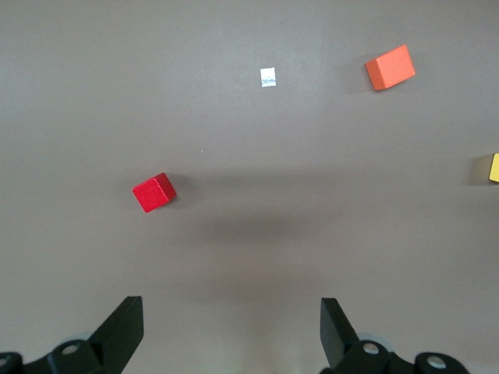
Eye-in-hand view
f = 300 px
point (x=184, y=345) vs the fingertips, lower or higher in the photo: Lower
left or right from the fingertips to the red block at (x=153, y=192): Left
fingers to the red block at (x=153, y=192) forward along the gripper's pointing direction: 0.354m
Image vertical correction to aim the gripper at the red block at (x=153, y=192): Up
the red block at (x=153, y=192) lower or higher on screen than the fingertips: Higher
